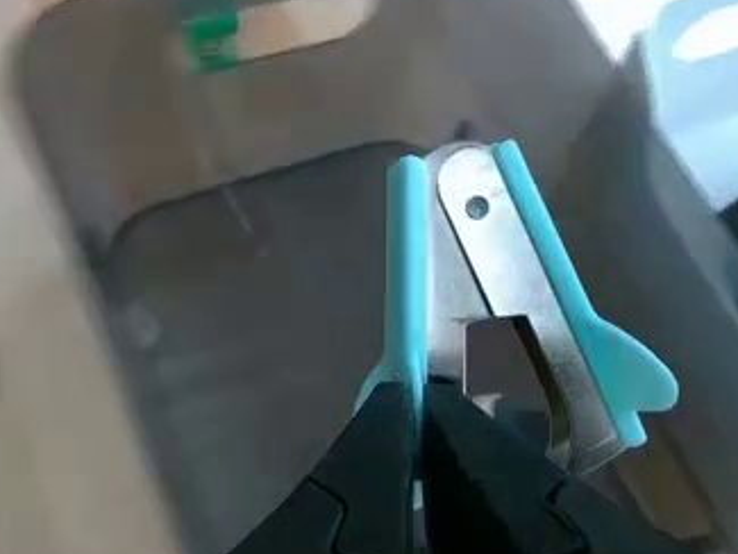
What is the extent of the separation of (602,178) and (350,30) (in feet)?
0.28

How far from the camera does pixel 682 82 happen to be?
0.832ft

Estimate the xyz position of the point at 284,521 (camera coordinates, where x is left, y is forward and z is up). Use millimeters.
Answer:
(8, 66, -22)

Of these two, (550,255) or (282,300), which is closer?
(550,255)

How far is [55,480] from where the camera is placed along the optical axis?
19.4 cm

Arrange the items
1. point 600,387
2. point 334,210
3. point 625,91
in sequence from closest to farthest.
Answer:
point 600,387
point 625,91
point 334,210

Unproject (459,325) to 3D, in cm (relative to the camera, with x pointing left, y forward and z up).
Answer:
(-1.5, 12.1, -0.8)

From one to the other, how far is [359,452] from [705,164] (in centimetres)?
25.7

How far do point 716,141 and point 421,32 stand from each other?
0.15 m

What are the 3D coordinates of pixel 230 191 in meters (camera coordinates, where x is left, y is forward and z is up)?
(0.046, 0.244, 0.028)

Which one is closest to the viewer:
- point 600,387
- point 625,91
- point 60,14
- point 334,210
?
point 600,387

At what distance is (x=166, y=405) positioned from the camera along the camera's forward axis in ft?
0.69

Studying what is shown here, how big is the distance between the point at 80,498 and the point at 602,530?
0.17 metres

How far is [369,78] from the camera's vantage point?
23.3 centimetres

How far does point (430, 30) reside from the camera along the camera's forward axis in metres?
0.22

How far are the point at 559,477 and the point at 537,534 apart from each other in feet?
0.04

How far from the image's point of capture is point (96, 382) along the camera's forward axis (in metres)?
0.21

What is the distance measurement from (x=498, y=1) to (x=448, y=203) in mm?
104

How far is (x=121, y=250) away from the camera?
0.23 meters

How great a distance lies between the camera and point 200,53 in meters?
0.19

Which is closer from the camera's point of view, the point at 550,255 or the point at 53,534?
the point at 550,255

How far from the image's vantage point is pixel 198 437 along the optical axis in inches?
8.14
